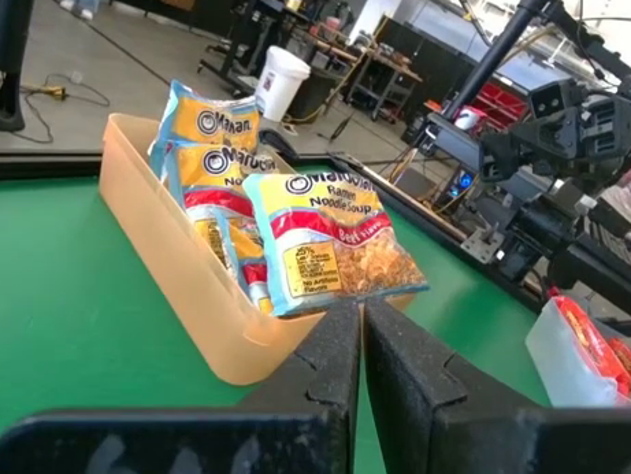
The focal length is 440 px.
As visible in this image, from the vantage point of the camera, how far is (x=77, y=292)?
0.950 ft

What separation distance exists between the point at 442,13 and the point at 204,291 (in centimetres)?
474.0

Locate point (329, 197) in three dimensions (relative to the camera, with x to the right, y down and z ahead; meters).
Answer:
(0.011, -0.030, 0.348)

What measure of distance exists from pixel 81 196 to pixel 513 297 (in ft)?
1.980

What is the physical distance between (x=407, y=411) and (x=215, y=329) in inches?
8.85

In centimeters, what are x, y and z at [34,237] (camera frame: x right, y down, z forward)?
(-19.7, 0.1, 31.2)

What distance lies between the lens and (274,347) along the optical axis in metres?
0.272

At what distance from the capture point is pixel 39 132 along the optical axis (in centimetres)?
186.9

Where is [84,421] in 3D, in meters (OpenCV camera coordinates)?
(-0.019, 0.015, 0.035)

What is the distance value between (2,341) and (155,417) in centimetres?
25.8

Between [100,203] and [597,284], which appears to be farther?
[597,284]

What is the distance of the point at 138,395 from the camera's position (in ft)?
0.815

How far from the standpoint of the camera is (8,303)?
25.8 centimetres

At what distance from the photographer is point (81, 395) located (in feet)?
0.763

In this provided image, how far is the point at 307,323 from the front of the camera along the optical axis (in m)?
0.282

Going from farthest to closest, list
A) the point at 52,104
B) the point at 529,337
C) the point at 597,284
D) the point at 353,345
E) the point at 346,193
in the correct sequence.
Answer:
the point at 52,104
the point at 597,284
the point at 529,337
the point at 346,193
the point at 353,345

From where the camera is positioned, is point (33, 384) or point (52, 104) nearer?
point (33, 384)

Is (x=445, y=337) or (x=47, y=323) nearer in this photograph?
(x=47, y=323)

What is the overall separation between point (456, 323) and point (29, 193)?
443 millimetres

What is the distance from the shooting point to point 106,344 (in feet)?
0.874

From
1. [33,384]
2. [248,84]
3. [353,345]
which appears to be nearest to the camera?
[353,345]

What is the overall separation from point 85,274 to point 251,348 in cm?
13.3

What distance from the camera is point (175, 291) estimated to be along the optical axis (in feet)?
1.023
